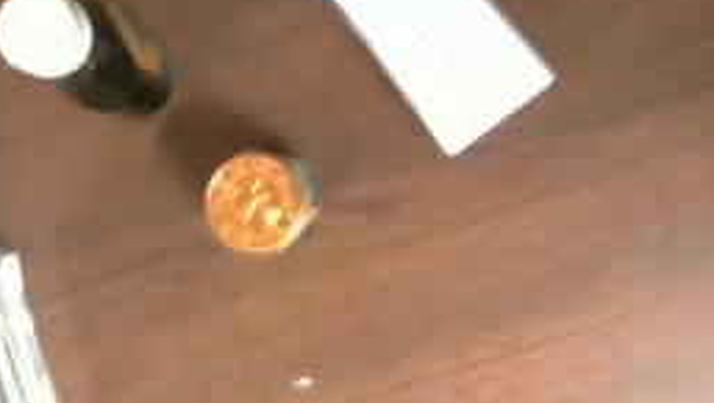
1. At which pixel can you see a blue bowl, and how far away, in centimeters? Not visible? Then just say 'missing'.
missing
